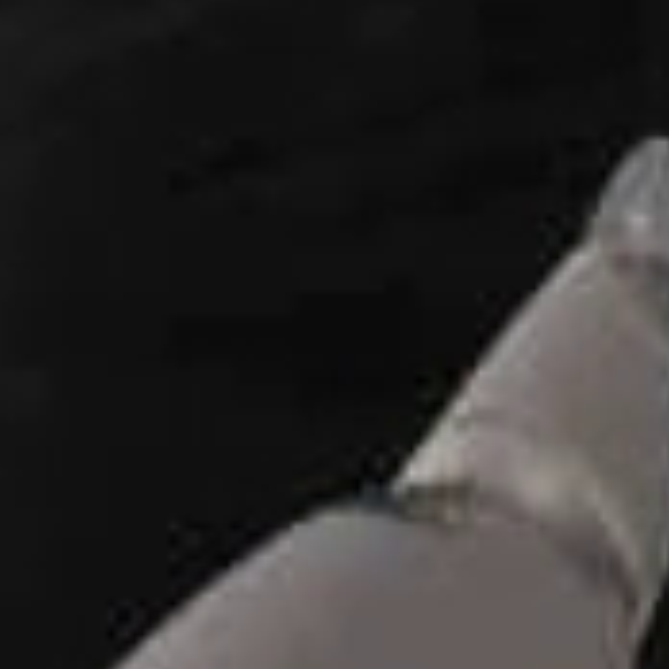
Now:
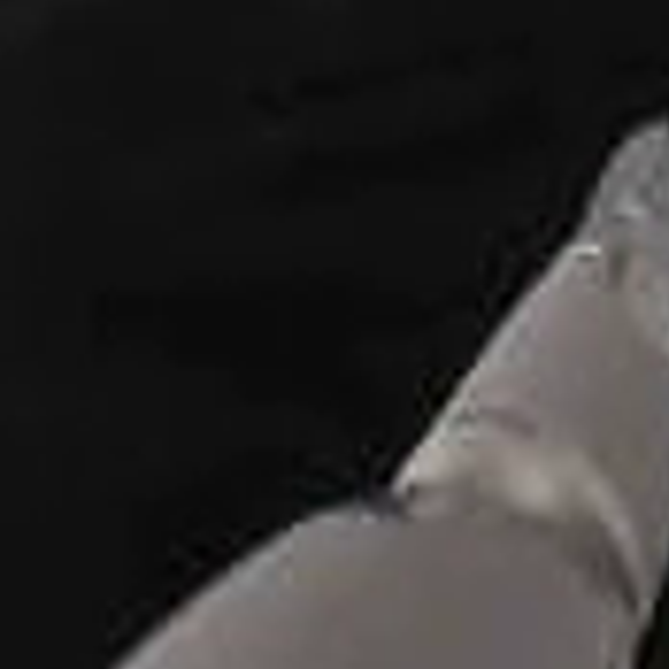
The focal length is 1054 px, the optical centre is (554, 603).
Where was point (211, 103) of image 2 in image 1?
[306, 128]
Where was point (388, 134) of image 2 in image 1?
[487, 159]
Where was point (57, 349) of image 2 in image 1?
[157, 374]
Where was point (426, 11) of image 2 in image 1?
[521, 34]
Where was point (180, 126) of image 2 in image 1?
[276, 151]
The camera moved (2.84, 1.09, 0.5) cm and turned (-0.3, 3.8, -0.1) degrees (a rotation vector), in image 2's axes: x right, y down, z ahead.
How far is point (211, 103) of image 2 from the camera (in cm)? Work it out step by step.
In image 1: (306, 128)
Lens distortion: too large to triangulate
Depth by eye ≈ 96.6 cm
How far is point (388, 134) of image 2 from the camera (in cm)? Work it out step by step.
In image 1: (487, 159)
Lens distortion: too large to triangulate
Depth by eye ≈ 89.3 cm
